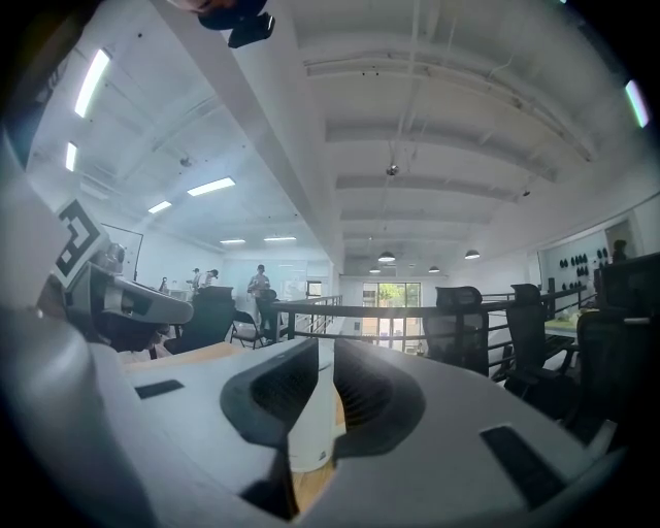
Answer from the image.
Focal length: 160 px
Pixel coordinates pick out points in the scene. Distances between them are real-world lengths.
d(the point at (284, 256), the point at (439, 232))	6.28 m
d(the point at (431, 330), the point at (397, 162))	3.29 m
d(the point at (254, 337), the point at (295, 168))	2.18 m
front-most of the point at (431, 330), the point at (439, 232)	the point at (431, 330)
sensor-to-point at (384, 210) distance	4.53 m
